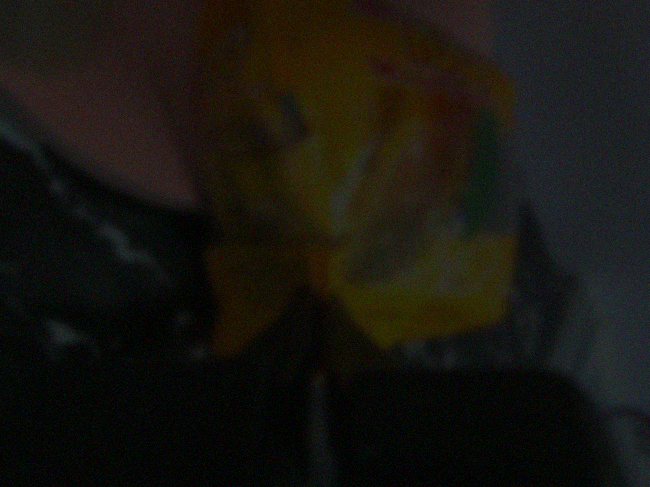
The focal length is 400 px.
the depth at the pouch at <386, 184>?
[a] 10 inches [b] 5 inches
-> b
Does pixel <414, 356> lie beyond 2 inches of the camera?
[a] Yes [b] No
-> a
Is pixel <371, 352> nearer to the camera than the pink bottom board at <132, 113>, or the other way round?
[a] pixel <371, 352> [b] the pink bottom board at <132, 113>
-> a
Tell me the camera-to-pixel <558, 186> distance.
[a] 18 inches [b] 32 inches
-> a
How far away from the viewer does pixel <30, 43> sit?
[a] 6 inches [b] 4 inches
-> b
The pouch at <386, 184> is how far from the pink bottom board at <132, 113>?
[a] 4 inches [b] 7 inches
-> a
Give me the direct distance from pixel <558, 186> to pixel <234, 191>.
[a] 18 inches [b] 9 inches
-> a
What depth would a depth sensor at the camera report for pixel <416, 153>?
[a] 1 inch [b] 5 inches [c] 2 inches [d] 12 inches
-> b
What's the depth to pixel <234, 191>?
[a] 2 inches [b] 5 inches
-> b
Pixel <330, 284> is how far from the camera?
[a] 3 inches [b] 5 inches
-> b
